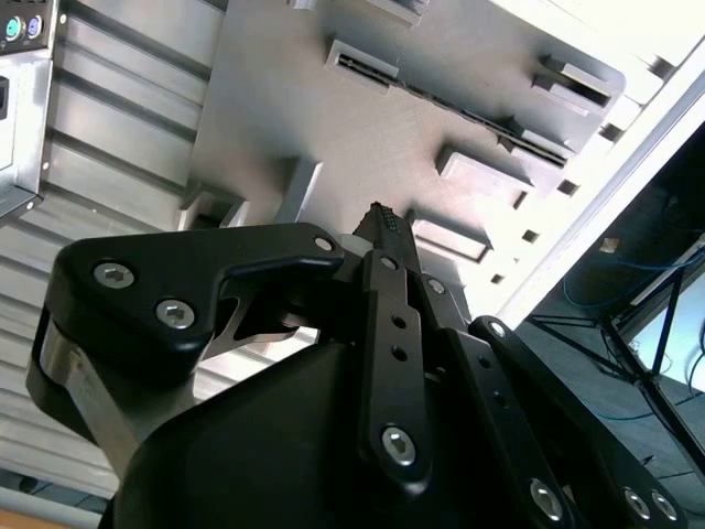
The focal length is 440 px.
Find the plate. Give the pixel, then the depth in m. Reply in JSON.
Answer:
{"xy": [275, 100], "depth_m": 0.252}

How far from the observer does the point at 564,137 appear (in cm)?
25.6

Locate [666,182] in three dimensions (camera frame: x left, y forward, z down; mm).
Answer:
(-813, 1110, -202)

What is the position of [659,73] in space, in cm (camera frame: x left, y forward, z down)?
(-17.2, 24.0, -10.5)

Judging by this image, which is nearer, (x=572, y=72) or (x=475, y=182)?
(x=572, y=72)

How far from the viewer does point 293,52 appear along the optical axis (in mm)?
238

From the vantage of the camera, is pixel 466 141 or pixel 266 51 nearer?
pixel 266 51

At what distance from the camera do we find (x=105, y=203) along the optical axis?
299mm

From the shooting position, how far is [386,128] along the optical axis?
25.8 centimetres

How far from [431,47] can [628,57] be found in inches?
4.28

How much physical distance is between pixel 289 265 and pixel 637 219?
4.378 feet

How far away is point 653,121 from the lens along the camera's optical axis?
10.00 inches

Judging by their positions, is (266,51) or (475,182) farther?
(475,182)

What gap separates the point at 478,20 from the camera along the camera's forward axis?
0.23m

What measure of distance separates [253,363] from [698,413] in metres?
1.81

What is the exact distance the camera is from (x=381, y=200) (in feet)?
0.92

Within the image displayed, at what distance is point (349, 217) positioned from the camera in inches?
11.39

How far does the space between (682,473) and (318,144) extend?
7.430 feet
